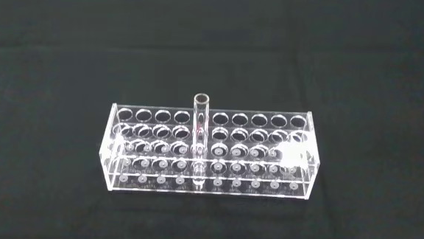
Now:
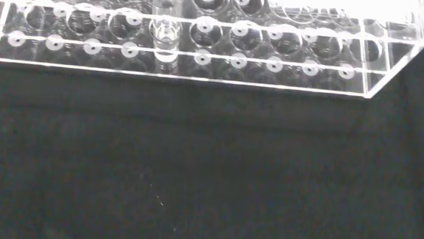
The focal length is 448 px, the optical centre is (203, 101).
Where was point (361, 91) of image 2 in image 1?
[303, 195]
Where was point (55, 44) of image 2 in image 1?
[142, 180]
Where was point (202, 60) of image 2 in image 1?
[217, 183]
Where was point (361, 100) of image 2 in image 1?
[303, 201]
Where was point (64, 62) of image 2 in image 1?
[147, 188]
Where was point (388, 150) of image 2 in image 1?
[319, 226]
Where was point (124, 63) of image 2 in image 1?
[177, 187]
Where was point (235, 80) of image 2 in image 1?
[235, 192]
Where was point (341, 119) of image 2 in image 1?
[293, 210]
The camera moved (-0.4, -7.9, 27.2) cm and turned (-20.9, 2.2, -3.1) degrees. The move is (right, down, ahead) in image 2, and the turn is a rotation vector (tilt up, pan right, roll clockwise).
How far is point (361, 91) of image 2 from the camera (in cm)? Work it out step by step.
Same point in image 1: (303, 195)
Lens distortion: small
With the camera's turn undone = (303, 195) rotated by (20.9, -2.2, 3.1) degrees = (283, 34)
Shift in x = 283 - 361 = -78 px
Pixels from centre = 283 - 203 = 80 px
Depth = (focal length * move right - pixels from centre * move ahead) / shift = (448 * (-0.4) - 80 * 27.2) / (-78) = (-179.2 - 2176) / (-78) = -2355.2 / (-78) = 30.2 cm
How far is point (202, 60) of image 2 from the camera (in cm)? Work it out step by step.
Same point in image 1: (217, 183)
Lens distortion: small
With the camera's turn undone = (217, 183) rotated by (20.9, -2.2, 3.1) degrees = (200, 18)
Shift in y = 18 - 60 = -42 px
Pixels from centre = 18 - 101 = -83 px
Depth = (focal length * move down - pixels from centre * move ahead) / shift = (448 * (-7.9) - (-83) * 27.2) / (-42) = (-3539.2 - (-2257.6)) / (-42) = -1281.6 / (-42) = 30.5 cm
